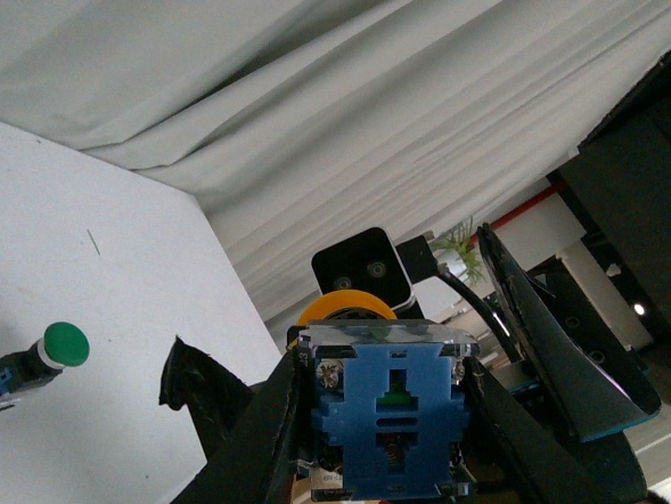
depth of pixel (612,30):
47.5 in.
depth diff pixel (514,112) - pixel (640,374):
48.9 in.
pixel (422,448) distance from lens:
3.3 in.
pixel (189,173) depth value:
32.6 in.
